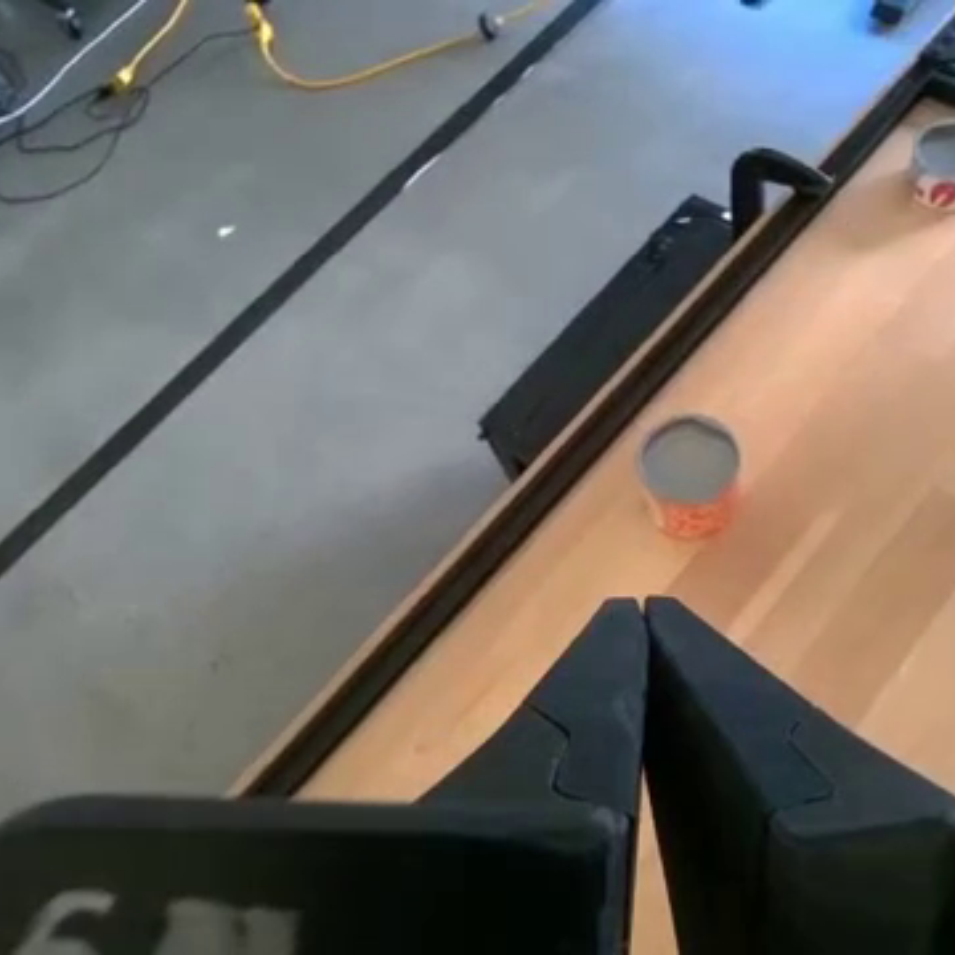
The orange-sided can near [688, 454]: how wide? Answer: 6.0cm
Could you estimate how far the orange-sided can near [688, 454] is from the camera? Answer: 54.9cm
